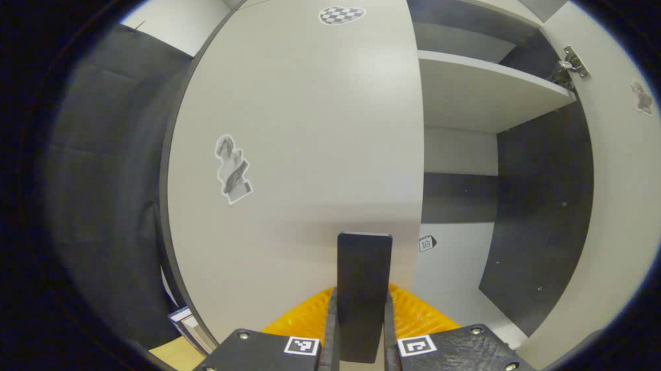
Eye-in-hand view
Query: Tell me the distance between the camera and the point at (381, 168). Roughly is fine.
Result: approx. 16 centimetres
Query: From this vantage point, how far off is the point at (325, 266)? Roughly is fine.
Result: approx. 17 centimetres
Query: quick check: the point at (254, 151) or the point at (345, 298) closer to cam?
Result: the point at (345, 298)
Query: Find the distance between the point at (449, 61) and the point at (325, 266). Roughly is fine.
Result: approx. 25 centimetres
Query: how far away is the point at (469, 317) from the camera in this shot
Roughly is fine.
Result: approx. 27 centimetres
Query: In this photo, does the point at (237, 281) lie less than 30 centimetres from the point the shot was taken from? Return a boolean.
Result: true
Query: What is the depth value of the point at (449, 61)? Roughly is fine.
Result: approx. 15 centimetres
